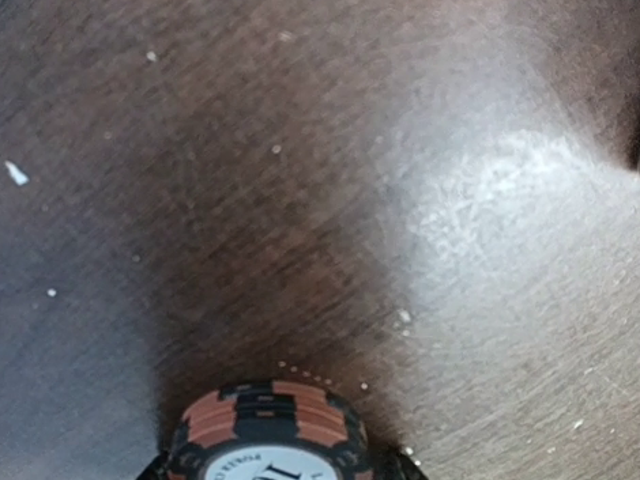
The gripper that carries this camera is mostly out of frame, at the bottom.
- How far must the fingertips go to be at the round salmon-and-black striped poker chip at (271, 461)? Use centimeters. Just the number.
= 2.2
